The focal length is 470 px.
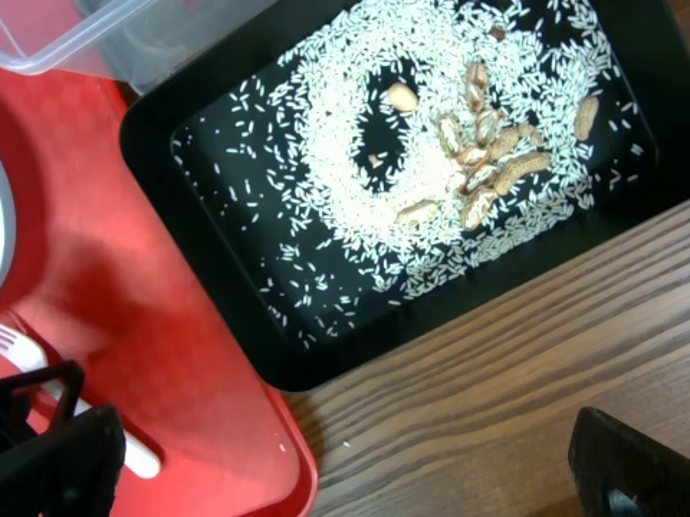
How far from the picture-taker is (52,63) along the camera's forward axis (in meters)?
0.189

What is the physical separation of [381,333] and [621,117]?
18.4cm

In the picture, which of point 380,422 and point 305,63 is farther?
point 380,422

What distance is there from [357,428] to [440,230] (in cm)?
14.5

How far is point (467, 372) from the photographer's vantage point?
11.75 inches

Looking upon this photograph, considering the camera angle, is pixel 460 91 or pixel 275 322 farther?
pixel 275 322

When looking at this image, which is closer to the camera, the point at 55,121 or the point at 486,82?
the point at 486,82

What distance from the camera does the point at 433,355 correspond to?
0.299 m

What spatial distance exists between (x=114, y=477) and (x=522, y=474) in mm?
288

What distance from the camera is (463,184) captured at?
27.3 cm

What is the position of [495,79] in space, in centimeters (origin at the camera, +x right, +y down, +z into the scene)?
(8.4, -10.1, 26.1)

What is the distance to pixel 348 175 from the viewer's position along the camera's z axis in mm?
280

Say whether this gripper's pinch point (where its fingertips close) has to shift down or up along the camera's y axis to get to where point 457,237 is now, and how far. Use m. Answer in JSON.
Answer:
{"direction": "up", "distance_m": 0.047}

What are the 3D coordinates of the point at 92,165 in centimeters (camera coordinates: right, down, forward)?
(-16.3, -6.0, 29.9)

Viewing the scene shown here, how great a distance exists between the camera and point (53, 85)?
29.2 centimetres

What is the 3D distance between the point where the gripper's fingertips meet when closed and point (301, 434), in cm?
22.3

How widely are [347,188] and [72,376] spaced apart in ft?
0.717

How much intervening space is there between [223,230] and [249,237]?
1.7 cm

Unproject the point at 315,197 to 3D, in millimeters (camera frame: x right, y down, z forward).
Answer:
(-18, -37, 285)

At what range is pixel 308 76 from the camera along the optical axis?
27.2 cm

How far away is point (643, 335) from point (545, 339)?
5.7 centimetres

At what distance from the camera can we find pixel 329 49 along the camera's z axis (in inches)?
10.55

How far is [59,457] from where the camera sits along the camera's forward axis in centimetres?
7.5

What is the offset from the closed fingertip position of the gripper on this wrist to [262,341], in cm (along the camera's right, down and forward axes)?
(-5.1, 1.6, 19.2)

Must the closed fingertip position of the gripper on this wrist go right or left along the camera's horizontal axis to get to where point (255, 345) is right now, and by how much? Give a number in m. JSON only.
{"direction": "left", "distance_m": 0.054}
